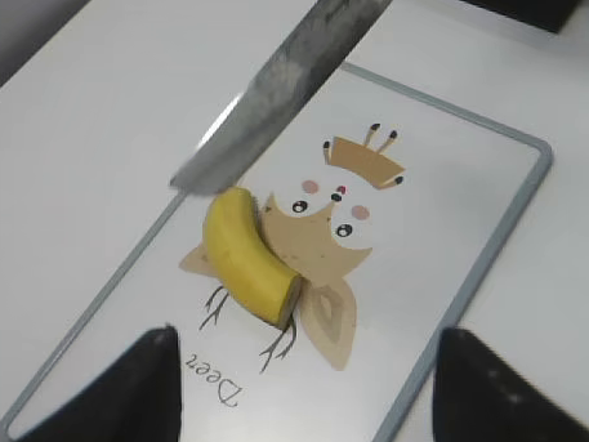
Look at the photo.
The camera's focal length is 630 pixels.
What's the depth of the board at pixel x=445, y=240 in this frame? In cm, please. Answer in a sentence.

The distance between the lens and the board at pixel x=445, y=240 is 40.8 cm.

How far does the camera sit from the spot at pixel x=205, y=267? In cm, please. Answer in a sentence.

The spot at pixel x=205, y=267 has a depth from the camera of 42.8 cm.

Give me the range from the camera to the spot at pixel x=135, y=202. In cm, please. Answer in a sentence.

From the viewpoint of this photo, the spot at pixel x=135, y=202 is 46.4 cm away.

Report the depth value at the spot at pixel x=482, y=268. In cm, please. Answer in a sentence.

The spot at pixel x=482, y=268 appears at a camera distance of 39.9 cm.

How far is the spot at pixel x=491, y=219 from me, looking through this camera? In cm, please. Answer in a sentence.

The camera sees the spot at pixel x=491, y=219 at a depth of 41.1 cm.

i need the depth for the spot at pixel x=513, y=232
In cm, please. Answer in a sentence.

The depth of the spot at pixel x=513, y=232 is 40.9 cm.

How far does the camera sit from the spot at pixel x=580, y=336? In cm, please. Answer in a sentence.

The z-distance from the camera to the spot at pixel x=580, y=336 is 37.5 cm.

